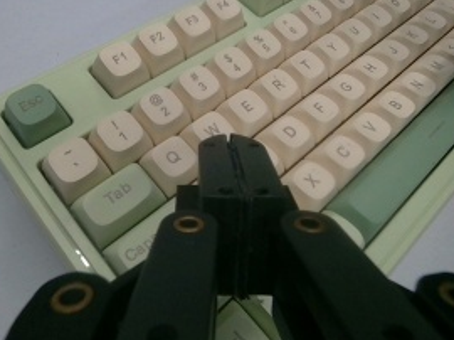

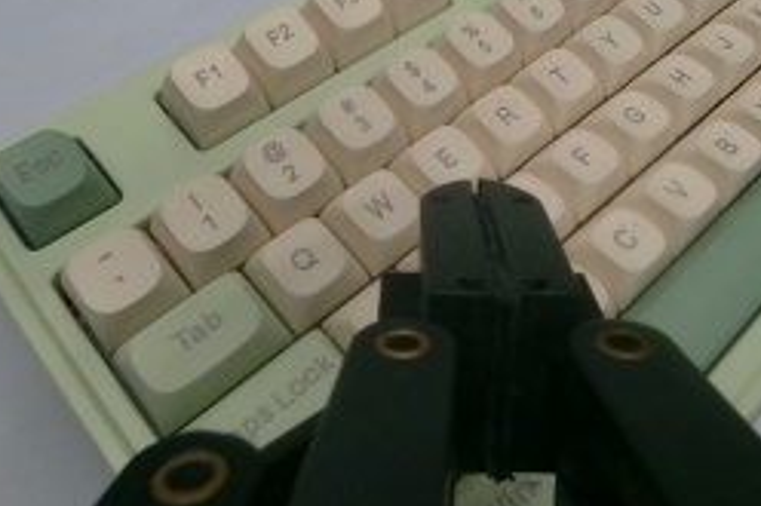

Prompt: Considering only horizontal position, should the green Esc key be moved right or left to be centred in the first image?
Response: Right.

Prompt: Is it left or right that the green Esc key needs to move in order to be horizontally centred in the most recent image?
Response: Right.

